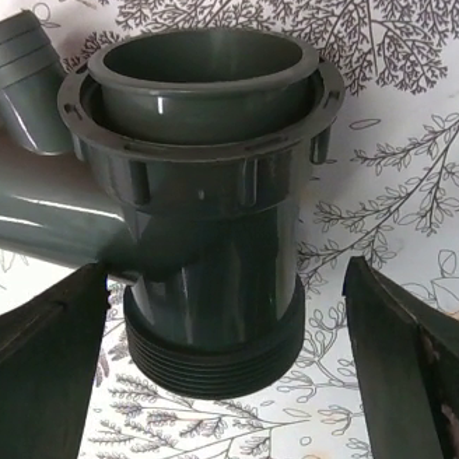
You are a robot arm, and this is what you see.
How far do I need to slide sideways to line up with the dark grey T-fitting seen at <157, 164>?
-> Left: 1.4 centimetres
